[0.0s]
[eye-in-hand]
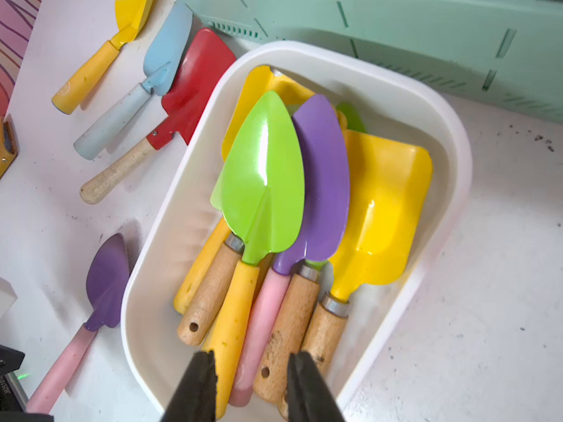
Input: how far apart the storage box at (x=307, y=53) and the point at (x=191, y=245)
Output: ~16.7 centimetres
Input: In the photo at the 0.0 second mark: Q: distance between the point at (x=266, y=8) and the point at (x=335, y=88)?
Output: ~7.3 centimetres
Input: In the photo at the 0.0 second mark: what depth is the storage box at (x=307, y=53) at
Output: ~18.3 centimetres
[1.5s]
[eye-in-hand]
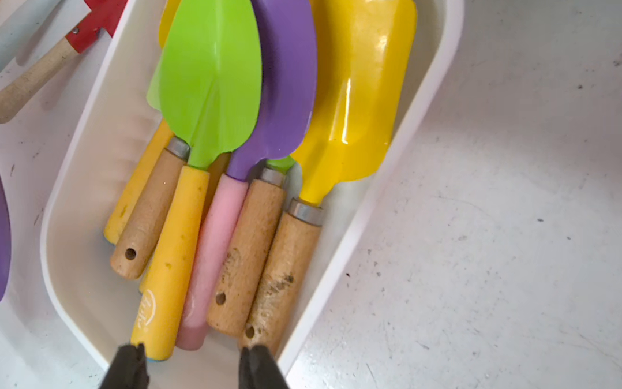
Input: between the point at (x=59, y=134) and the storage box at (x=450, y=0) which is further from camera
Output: the point at (x=59, y=134)
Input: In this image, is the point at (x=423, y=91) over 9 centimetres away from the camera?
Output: yes
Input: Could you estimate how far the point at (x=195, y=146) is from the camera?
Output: ~21.5 centimetres
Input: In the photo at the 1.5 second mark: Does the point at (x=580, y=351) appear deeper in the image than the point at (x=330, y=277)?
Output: yes
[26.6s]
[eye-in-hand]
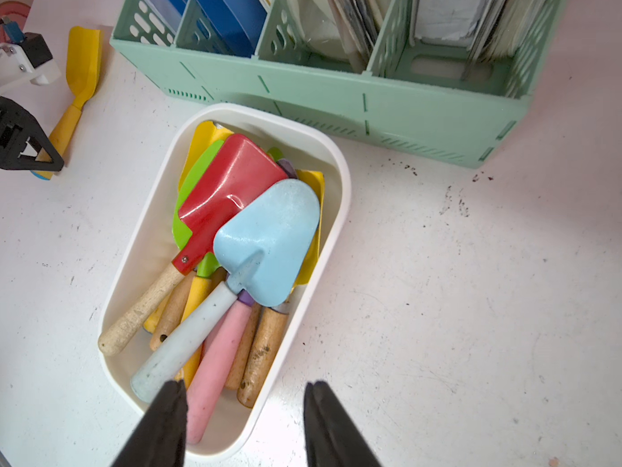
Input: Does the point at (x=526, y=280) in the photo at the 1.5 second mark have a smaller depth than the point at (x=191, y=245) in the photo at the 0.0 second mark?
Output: yes
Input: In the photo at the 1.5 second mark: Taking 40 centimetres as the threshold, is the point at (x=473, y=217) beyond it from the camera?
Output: no
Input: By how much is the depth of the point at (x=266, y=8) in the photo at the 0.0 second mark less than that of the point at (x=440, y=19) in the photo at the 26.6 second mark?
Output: 4.3 centimetres
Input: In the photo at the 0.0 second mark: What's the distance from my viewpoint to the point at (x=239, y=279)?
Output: ~21.7 centimetres
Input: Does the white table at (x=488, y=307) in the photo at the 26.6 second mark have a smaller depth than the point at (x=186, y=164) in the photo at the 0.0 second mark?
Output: no
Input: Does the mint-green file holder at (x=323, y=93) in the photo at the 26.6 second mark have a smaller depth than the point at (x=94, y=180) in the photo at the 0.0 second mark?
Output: yes
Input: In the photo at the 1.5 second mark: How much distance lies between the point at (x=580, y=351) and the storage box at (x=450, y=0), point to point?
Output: ~15.2 centimetres
